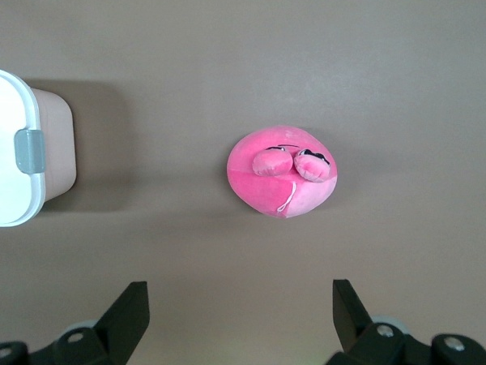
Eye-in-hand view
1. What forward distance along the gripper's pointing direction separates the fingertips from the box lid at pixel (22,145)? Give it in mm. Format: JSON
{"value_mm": 295}
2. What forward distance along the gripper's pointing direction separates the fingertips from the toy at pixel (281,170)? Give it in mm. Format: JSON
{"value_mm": 266}
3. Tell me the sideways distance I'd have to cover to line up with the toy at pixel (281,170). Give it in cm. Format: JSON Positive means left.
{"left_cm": -4.1}
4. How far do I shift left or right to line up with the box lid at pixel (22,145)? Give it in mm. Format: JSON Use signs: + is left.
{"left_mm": 330}
